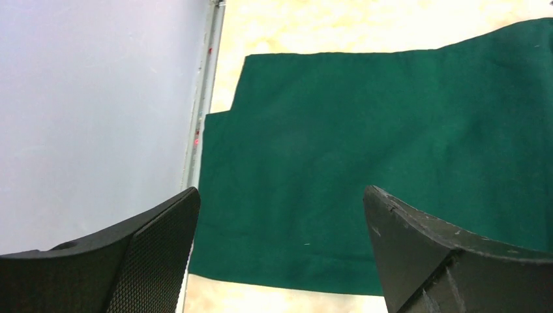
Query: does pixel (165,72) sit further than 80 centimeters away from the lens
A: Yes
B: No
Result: B
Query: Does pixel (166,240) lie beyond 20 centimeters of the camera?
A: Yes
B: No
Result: B
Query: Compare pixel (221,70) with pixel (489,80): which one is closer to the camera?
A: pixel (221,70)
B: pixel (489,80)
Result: B
